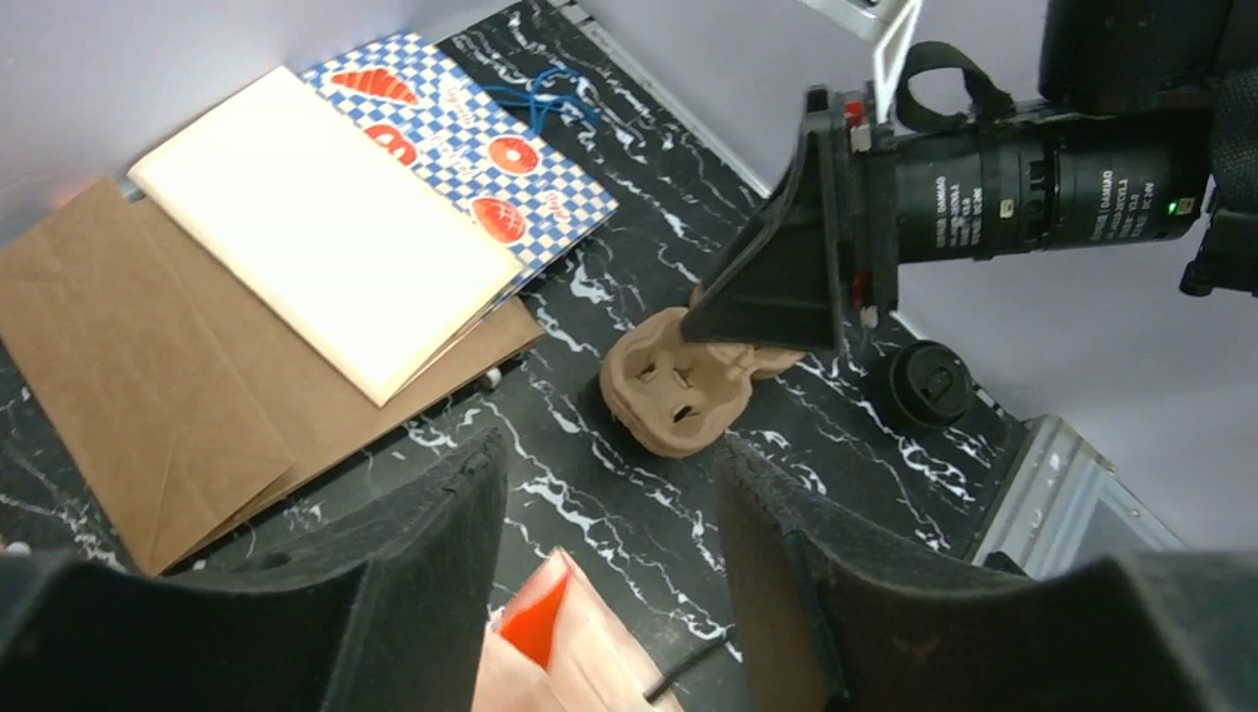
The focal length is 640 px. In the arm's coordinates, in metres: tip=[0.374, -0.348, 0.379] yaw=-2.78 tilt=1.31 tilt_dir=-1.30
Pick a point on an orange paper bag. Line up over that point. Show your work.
Orange paper bag: pixel (565, 660)
Spot straight below the gripper: (458, 579)
Error right in the image ≈ 0.023 m
Error up in the image ≈ -0.049 m
Image right, in the arm's axes = (cos(yaw), sin(yaw)) = (cos(-2.78), sin(-2.78)) = (-0.935, -0.354)
Image up, in the arm's axes = (-sin(yaw), cos(yaw)) = (0.354, -0.935)
Move = error right × image right + error up × image up = 0.023 × (-0.935, -0.354) + (-0.049) × (0.354, -0.935) = (-0.039, 0.038) m
Goal = tip + move = (0.374, -0.348) + (-0.039, 0.038) = (0.335, -0.310) m
Length of the move = √((-0.039)² + 0.038²) = 0.054 m
Lined up before the move (within 0.02 m)? 0.054 ≥ 0.02, so no
